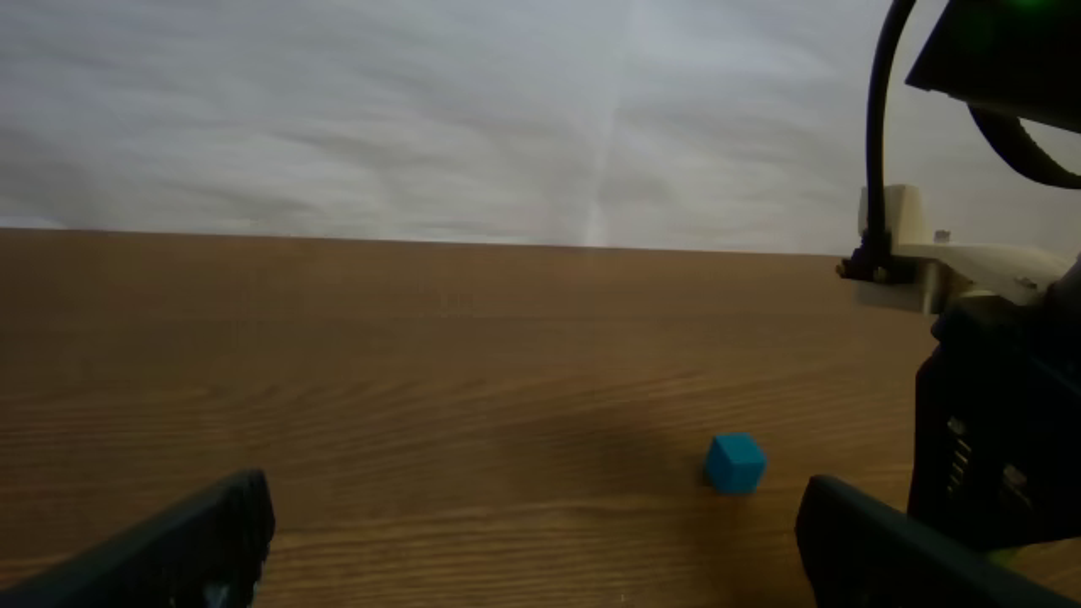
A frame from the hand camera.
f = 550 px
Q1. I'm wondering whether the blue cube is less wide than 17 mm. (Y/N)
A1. N

